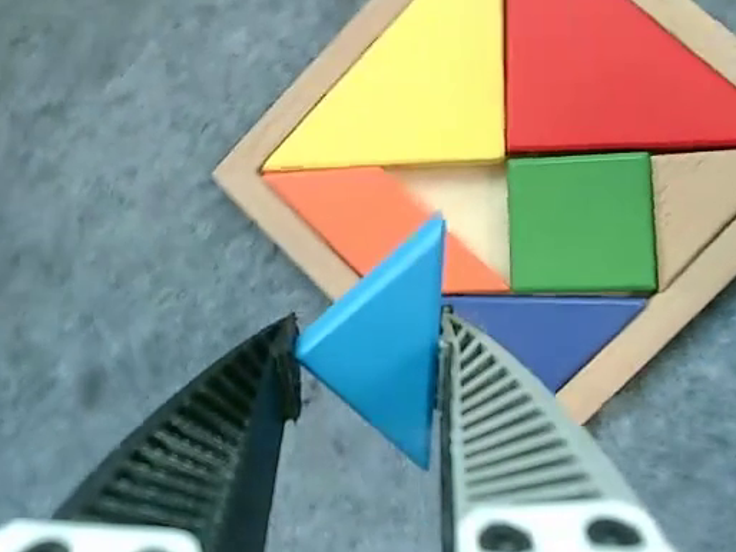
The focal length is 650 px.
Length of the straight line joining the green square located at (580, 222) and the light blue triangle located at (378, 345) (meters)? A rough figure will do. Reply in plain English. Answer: ~0.07 metres
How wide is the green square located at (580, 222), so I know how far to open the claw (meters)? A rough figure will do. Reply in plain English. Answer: Something like 0.03 metres.
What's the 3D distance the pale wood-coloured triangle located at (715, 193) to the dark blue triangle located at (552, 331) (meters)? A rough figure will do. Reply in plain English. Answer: Just about 0.05 metres.
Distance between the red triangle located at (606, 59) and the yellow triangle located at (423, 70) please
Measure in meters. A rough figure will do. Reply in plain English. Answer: I get 0.05 metres.
